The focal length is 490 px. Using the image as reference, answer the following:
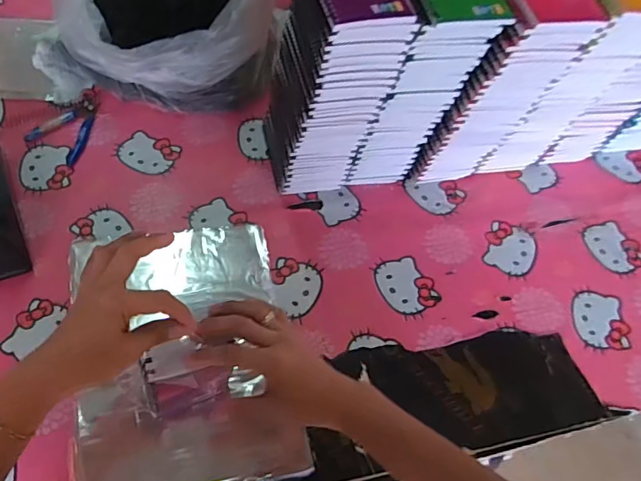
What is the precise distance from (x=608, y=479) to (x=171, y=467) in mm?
1570

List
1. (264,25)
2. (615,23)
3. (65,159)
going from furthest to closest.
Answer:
(264,25) → (65,159) → (615,23)

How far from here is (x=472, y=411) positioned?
0.648 meters

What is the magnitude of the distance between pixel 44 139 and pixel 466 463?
66.4 cm

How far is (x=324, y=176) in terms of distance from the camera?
0.708 m

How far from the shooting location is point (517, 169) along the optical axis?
0.847m

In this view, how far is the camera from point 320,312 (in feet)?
2.151

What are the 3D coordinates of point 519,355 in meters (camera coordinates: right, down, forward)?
(0.240, 0.149, 0.682)

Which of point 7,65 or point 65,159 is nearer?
point 65,159

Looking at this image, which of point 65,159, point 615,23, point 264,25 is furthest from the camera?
point 264,25

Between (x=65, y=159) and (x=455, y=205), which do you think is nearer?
(x=65, y=159)

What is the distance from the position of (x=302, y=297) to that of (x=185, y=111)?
34.1cm

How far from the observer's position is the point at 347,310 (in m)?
0.665

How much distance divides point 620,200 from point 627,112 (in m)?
0.137

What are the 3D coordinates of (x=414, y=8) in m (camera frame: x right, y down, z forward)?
(0.082, -0.222, 0.532)

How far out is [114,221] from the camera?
636 mm

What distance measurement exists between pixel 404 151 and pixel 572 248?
11.13 inches

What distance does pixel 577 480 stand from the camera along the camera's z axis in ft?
5.249

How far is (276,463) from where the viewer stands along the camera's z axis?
546 mm

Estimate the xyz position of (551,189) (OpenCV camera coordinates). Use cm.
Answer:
(33.4, -7.1, 85.4)

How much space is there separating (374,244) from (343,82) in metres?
0.243

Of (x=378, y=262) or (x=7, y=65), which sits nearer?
(x=378, y=262)

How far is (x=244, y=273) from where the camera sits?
0.645 metres
